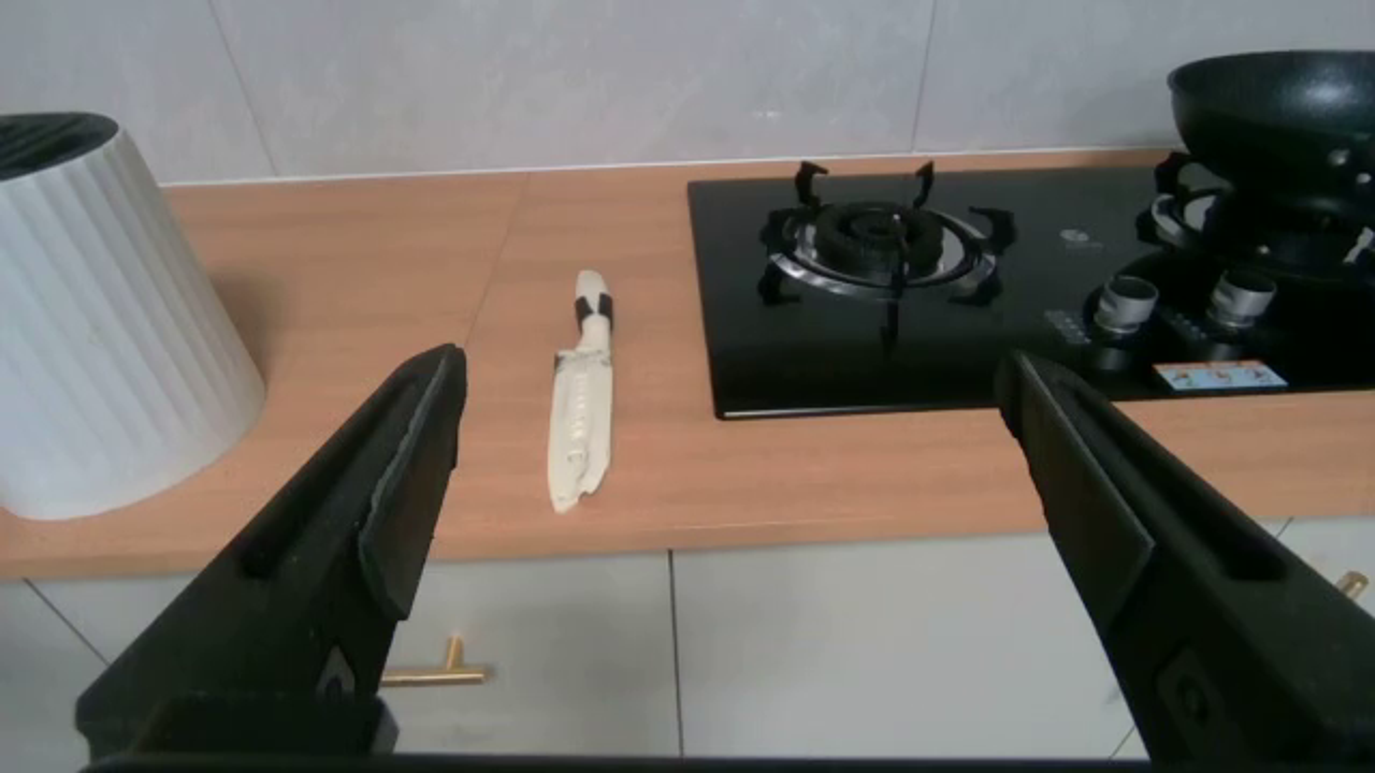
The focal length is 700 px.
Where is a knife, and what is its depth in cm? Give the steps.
Location: (581, 387)
Edges: (552, 390), (610, 391)
Apparent size = √((610 - 552)² + (391 - 390)²) = 58 px
Real size ≈ 4.2 cm
Depth = focal length × real size / apparent size = 700 × 4.2 / 58 = 50.7 cm
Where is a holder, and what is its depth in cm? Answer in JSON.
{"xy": [108, 323], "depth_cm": 37.4}
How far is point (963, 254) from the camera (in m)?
0.650
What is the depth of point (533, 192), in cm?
79.6
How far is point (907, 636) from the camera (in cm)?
54.4
